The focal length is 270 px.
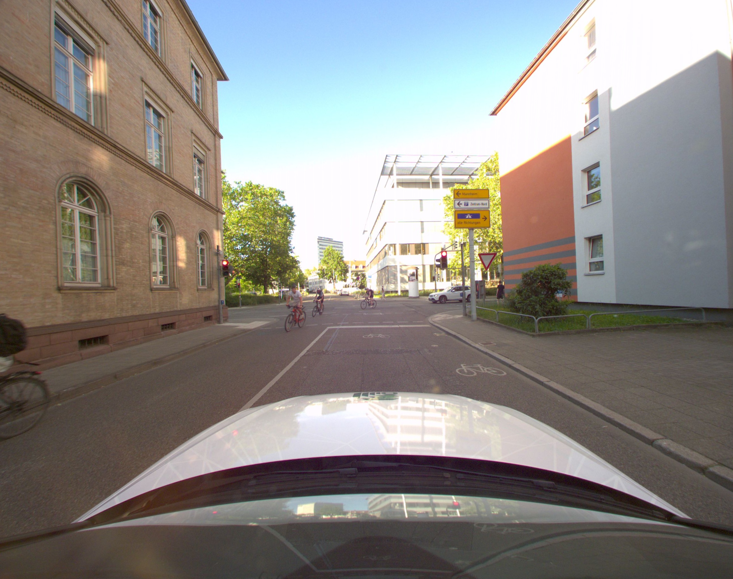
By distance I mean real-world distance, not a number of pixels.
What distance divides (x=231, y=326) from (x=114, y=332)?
5744 millimetres

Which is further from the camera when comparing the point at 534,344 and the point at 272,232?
the point at 272,232

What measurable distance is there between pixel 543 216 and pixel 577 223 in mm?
2134

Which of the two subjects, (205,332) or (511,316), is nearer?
(511,316)

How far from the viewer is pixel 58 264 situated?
6.33m

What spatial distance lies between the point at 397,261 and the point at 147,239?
131ft

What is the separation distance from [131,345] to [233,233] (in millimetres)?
22395

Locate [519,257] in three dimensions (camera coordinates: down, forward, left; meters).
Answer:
(-1.69, 15.63, -8.43)

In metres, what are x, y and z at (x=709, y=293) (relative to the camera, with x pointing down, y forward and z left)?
(0.14, 7.54, -9.30)

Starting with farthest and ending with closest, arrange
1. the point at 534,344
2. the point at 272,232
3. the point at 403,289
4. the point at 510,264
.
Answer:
the point at 403,289
the point at 272,232
the point at 510,264
the point at 534,344

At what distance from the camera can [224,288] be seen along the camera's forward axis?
15.1 metres

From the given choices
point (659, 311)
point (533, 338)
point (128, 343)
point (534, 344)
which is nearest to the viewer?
point (534, 344)

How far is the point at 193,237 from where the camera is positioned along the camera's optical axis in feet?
40.0

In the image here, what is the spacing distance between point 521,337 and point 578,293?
20.9ft

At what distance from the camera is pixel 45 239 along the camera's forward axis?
6.10m

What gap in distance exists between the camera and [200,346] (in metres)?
8.38

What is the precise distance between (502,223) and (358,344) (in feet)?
45.3

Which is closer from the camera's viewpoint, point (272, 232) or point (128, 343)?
point (128, 343)

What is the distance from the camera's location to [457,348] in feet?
23.2

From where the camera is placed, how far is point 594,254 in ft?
37.3

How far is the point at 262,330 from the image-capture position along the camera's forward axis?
465 inches

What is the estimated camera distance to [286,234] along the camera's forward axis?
3390cm

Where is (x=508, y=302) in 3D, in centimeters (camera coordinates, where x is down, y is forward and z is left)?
(62, 1165, -579)
